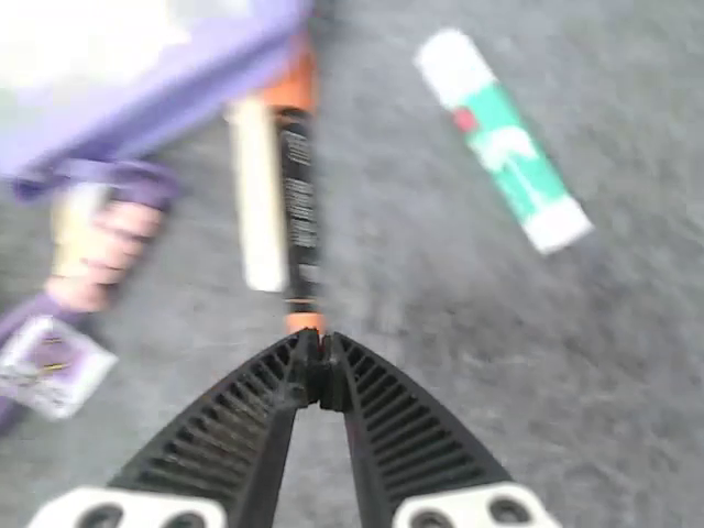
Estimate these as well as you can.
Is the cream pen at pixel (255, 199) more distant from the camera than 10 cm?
yes
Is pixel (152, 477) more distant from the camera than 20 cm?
no
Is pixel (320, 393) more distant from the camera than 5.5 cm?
yes
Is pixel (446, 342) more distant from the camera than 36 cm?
no
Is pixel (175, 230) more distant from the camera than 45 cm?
no
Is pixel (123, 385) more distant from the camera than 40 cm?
no
